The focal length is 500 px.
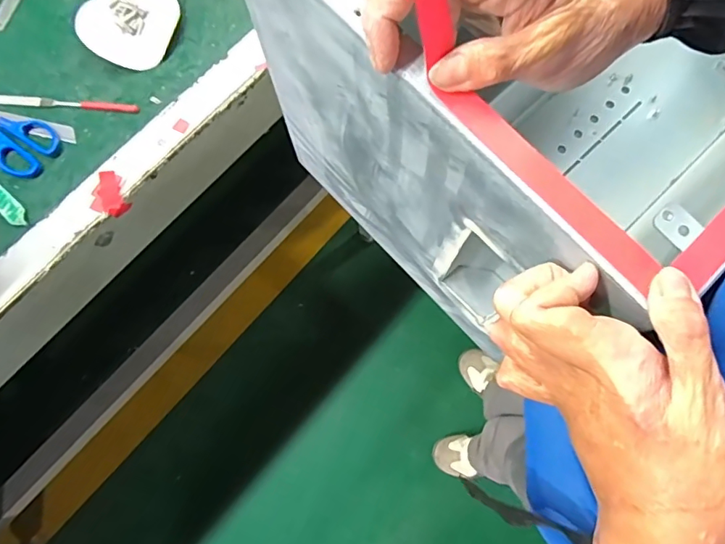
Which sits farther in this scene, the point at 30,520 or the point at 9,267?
the point at 30,520

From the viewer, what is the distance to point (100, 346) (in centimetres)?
121.5

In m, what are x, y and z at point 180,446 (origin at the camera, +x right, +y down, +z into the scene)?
(-0.409, 0.395, 1.163)

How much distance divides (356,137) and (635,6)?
0.587ft

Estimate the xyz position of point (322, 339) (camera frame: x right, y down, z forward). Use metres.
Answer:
(-0.096, 0.162, 1.225)

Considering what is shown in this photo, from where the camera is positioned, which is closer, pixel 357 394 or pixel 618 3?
pixel 618 3

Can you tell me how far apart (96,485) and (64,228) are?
842 millimetres

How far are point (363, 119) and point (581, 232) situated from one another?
0.157 meters

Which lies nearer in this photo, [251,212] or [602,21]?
[602,21]

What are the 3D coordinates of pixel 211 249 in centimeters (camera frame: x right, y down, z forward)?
(-36.8, -5.4, 125.4)

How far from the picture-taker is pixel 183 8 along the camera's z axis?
1.959ft

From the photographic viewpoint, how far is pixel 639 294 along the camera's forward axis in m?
0.211

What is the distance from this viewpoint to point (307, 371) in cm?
121.0

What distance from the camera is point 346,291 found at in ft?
4.049

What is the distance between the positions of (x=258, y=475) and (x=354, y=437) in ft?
0.772

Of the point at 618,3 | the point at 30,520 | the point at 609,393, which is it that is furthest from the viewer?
the point at 30,520

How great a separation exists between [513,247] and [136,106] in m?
0.471

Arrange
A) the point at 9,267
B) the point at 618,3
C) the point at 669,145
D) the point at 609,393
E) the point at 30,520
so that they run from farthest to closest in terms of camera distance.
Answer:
the point at 30,520 > the point at 669,145 > the point at 9,267 > the point at 618,3 > the point at 609,393

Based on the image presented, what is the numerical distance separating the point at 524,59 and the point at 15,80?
584 millimetres

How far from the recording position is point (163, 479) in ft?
3.759

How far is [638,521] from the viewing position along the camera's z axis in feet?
0.663

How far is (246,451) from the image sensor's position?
3.879 ft

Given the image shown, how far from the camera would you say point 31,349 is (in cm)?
58.9
